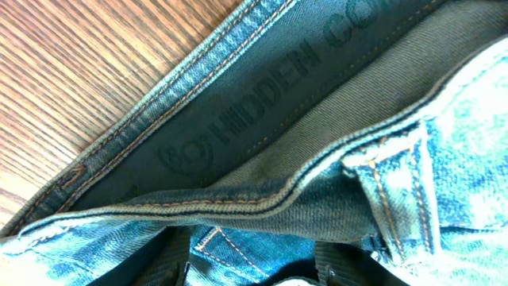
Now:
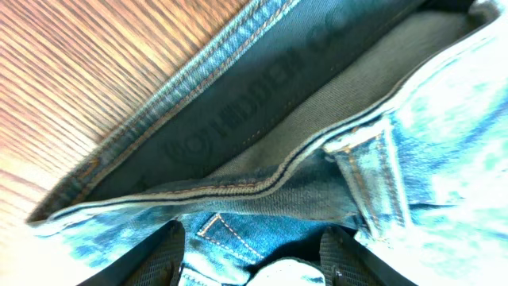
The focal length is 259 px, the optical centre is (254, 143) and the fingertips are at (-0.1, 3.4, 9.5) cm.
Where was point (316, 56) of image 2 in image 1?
[333, 51]
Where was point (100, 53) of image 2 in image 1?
[84, 48]
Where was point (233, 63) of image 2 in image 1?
[237, 59]
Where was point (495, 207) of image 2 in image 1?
out of view
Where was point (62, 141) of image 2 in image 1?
[44, 147]
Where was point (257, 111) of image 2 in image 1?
[264, 114]
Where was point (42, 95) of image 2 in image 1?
[20, 96]
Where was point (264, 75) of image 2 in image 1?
[273, 73]
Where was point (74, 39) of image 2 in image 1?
[53, 31]
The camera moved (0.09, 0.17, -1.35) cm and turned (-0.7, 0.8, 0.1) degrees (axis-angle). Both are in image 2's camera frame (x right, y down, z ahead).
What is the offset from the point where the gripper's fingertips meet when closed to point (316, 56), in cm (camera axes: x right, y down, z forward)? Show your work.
Match in image 1: (333, 51)
Lens distortion: small
Without the rotation = (333, 51) rotated by (0.7, -0.8, -0.1) degrees = (329, 48)
Shift in x = 329 - 316 = 13 px
Pixels from centre = 329 - 254 = 75 px
Depth = (focal length · move right - pixels from centre · move ahead) / shift = (259 · 0.09 - 75 · (-1.35)) / 13 = (23.31 - (-101.25)) / 13 = 124.56 / 13 = 9.6 cm
Right of the camera = (x - centre x) · depth / focal length = (316 - 254) · 9.6 / 259 = 2.3 cm
Down from the camera = (y - centre y) · depth / focal length = (56 - 143) · 9.6 / 259 = -3.2 cm
From the fingertips = (right, down, depth) - fingertips = (2.3, -3.2, 9.6) - (-0.1, 3.4, 9.5) = (2.4, -6.6, 0.1) cm
Between the fingers? no
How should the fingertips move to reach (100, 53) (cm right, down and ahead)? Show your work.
Match in image 1: (84, 48)
Lens distortion: small
Without the rotation = (84, 48) rotated by (0.7, -0.8, -0.1) degrees = (78, 44)
Shift in x = 78 - 100 = -22 px
Pixels from centre = 78 - 254 = -176 px
Depth = (focal length · move right - pixels from centre · move ahead) / shift = (259 · 0.09 - (-176) · (-1.35)) / (-22) = (23.31 - 237.6) / (-22) = -214.29 / (-22) = 9.7 cm
Right of the camera = (x - centre x) · depth / focal length = (100 - 254) · 9.7 / 259 = -5.8 cm
Down from the camera = (y - centre y) · depth / focal length = (53 - 143) · 9.7 / 259 = -3.4 cm
From the fingertips = (right, down, depth) - fingertips = (-5.8, -3.4, 9.7) - (-0.1, 3.4, 9.5) = (-5.7, -6.8, 0.2) cm
Between the fingers? no
